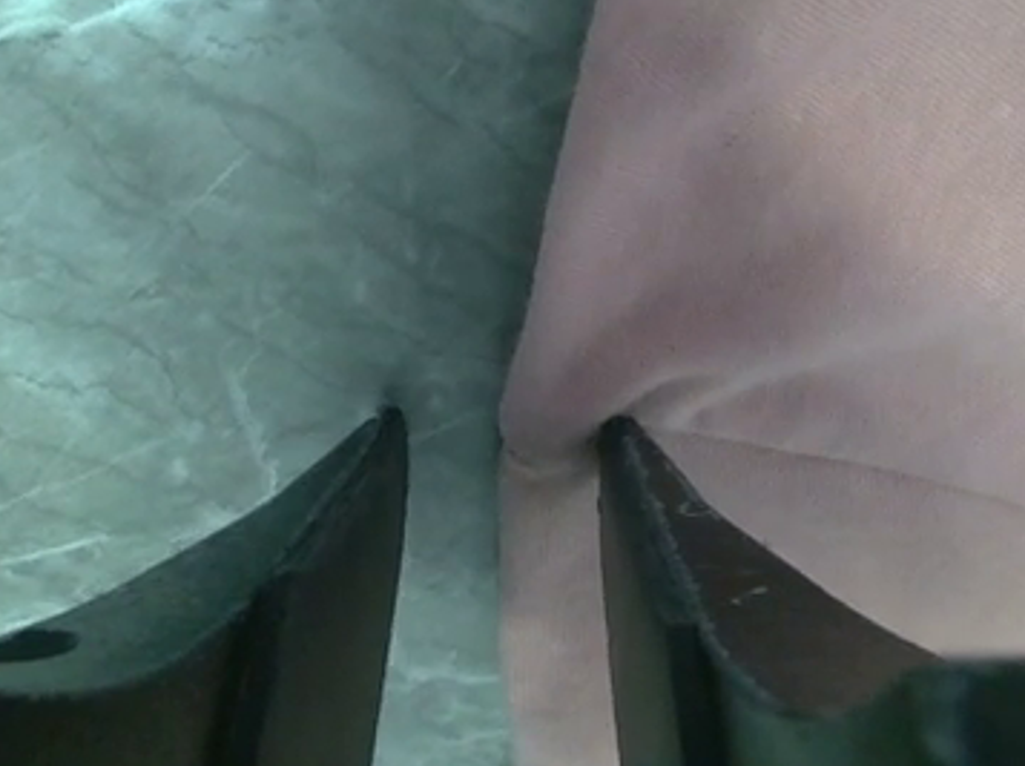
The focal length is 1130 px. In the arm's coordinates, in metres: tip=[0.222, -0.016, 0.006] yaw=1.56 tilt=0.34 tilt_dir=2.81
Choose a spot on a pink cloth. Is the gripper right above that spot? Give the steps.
Pink cloth: at (1012, 210)
Going straight down, the gripper lands at: (499, 435)
Error right in the image ~ 0.063 m
Error up in the image ~ 0.033 m
Image right, in the arm's axes = (cos(yaw), sin(yaw)) = (cos(1.56), sin(1.56)) = (0.011, 1.000)
Image up, in the arm's axes = (-sin(yaw), cos(yaw)) = (-1.000, 0.011)
Move = error right * image right + error up * image up = 0.063 * (0.011, 1.000) + 0.033 * (-1.000, 0.011) = (-0.032, 0.063) m
New position = tip + move = (0.222, -0.016) + (-0.032, 0.063) = (0.190, 0.047) m
Length of the move = sqrt((-0.032)**2 + 0.063**2) = 0.071 m
Lined up (within 0.02 m)? 0.071 >= 0.02, so no
